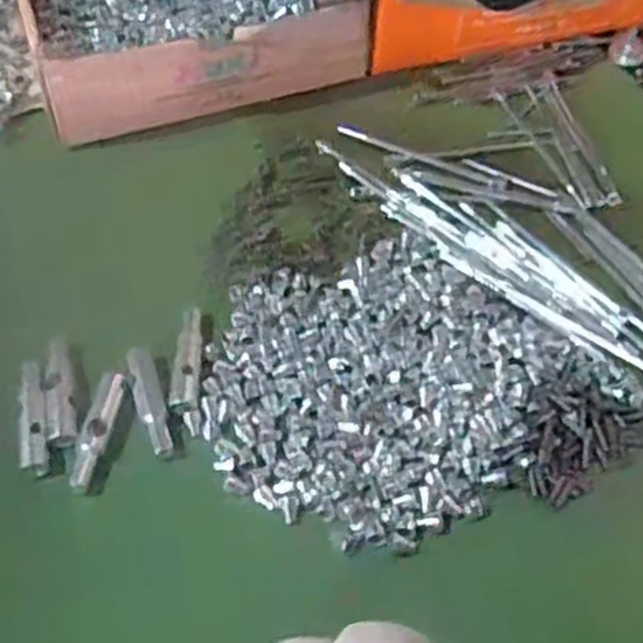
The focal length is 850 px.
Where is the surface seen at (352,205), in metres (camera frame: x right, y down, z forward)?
(0.015, -0.057, 0.417)

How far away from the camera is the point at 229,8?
47.5 centimetres

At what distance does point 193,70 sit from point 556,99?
0.196 metres

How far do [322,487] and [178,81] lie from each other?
0.223 meters

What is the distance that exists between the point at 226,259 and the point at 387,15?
0.164 meters

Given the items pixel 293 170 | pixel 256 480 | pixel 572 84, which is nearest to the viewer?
pixel 256 480

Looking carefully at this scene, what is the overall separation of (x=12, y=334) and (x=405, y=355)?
193mm

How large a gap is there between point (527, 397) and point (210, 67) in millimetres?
225

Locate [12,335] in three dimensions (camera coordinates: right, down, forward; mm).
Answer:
(-151, 7, 410)

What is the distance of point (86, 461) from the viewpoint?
33.1cm

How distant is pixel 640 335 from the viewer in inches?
14.77

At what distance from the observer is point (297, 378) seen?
35.9cm

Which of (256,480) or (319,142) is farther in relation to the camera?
(319,142)

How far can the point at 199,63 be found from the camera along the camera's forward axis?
0.422 m

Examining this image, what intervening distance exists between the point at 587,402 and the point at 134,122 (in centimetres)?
26.0

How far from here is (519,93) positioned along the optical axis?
18.18 inches

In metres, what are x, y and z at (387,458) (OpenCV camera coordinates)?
(0.026, 0.054, 0.339)

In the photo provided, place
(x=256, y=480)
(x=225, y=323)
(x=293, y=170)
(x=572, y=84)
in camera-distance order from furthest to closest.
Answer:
(x=572, y=84)
(x=293, y=170)
(x=225, y=323)
(x=256, y=480)

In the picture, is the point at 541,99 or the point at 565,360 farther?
the point at 541,99

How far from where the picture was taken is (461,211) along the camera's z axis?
0.414m

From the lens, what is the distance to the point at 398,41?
45.9 cm

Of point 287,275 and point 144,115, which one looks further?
point 144,115

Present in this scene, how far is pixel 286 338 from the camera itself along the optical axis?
37.0 cm
